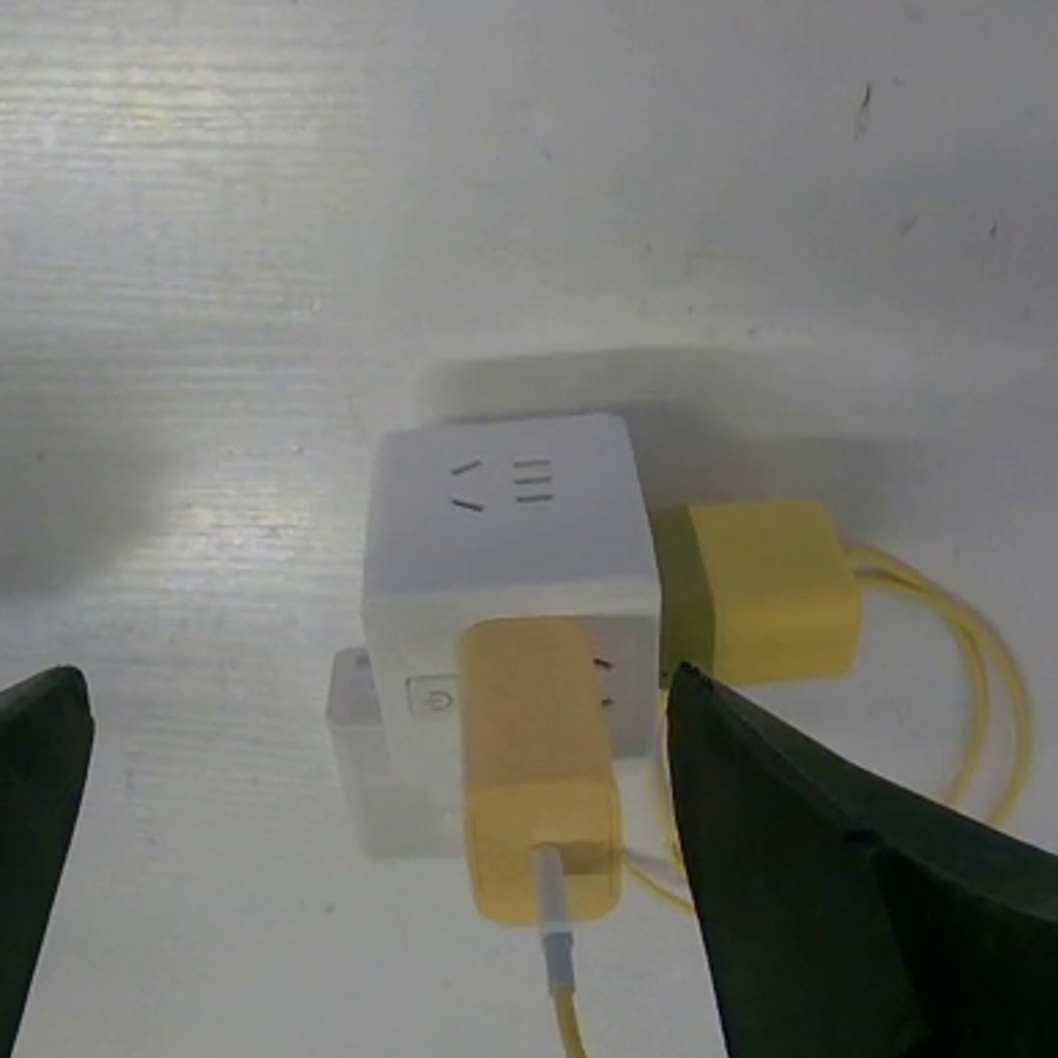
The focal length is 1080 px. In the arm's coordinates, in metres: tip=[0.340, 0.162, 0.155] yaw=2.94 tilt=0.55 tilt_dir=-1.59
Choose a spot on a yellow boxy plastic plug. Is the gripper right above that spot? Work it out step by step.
Yellow boxy plastic plug: at (537, 753)
Spot straight below the gripper: (430, 530)
Error right in the picture ≈ 0.024 m
Error up in the picture ≈ -0.026 m
Picture right, in the arm's axes = (cos(yaw), sin(yaw)) = (cos(2.94), sin(2.94)) = (-0.980, 0.200)
Picture up, in the arm's axes = (-sin(yaw), cos(yaw)) = (-0.200, -0.980)
Move = error right × picture right + error up × picture up = 0.024 × (-0.980, 0.200) + (-0.026) × (-0.200, -0.980) = (-0.018, 0.030) m
Goal = tip + move = (0.340, 0.162) + (-0.018, 0.030) = (0.322, 0.192) m
Length of the move = √((-0.018)² + 0.030²) = 0.035 m
Lined up (within 0.02 m)? 0.035 ≥ 0.02, so no
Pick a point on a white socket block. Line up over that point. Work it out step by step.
White socket block: at (501, 520)
Spot straight below the gripper: (430, 530)
Error right in the picture ≈ 0.014 m
Error up in the picture ≈ 0.001 m
Picture right, in the arm's axes = (cos(yaw), sin(yaw)) = (cos(2.94), sin(2.94)) = (-0.980, 0.200)
Picture up, in the arm's axes = (-sin(yaw), cos(yaw)) = (-0.200, -0.980)
Move = error right × picture right + error up × picture up = 0.014 × (-0.980, 0.200) + 0.001 × (-0.200, -0.980) = (-0.014, 0.002) m
Goal = tip + move = (0.340, 0.162) + (-0.014, 0.002) = (0.326, 0.164) m
Length of the move = √((-0.014)² + 0.002²) = 0.014 m
Lined up before moving (within 0.02 m)? 0.014 < 0.02, so yes
